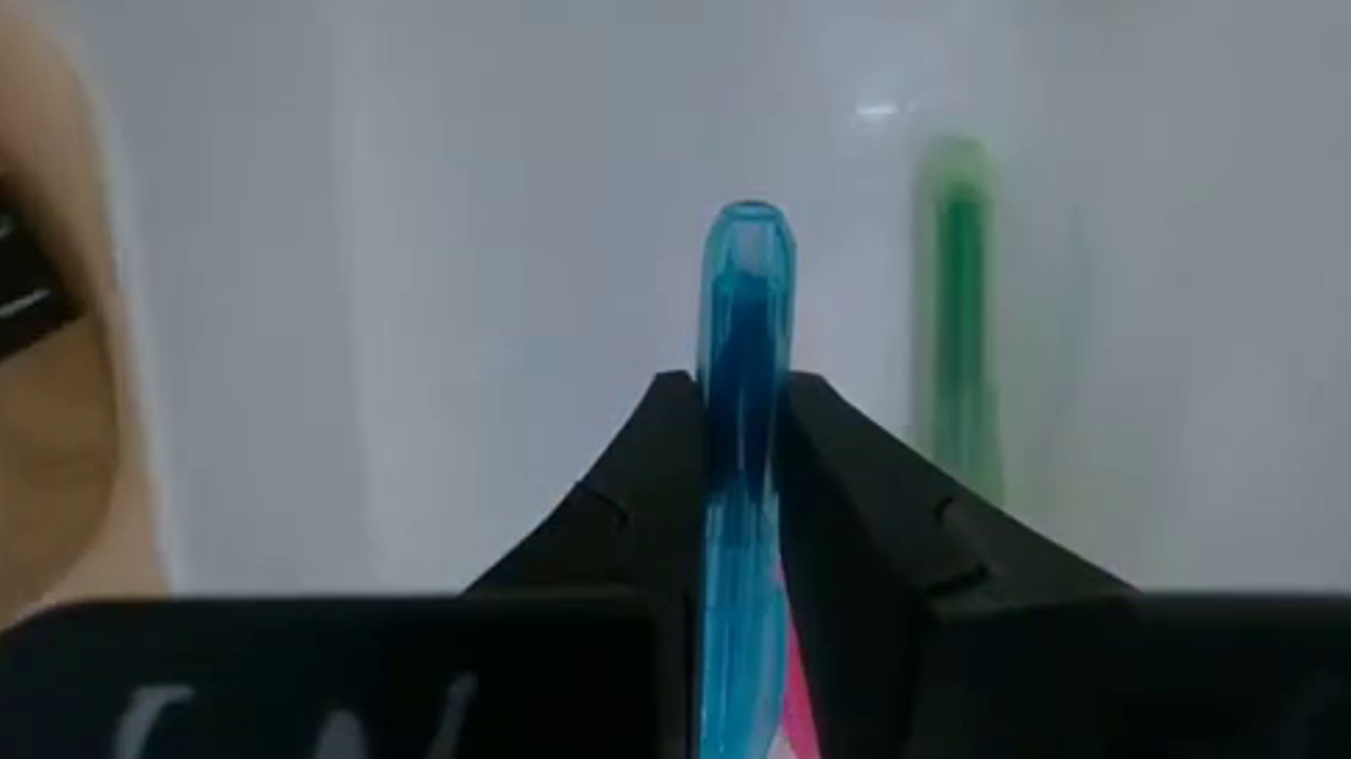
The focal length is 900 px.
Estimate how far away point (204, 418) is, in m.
0.172
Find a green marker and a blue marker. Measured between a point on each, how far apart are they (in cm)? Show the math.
Green marker: at (954, 204), depth ≈ 15.0 cm
Blue marker: at (746, 296), depth ≈ 9.8 cm
Gap across the image ≈ 4.2 cm
Depth gap = 15.0 − 9.8 = 5.2 cm
Total distance = √(gap across the image² + depth gap²) = √(4.2² + 5.2²) = 6.7 cm
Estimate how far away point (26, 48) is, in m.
0.152
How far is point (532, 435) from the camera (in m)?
0.168
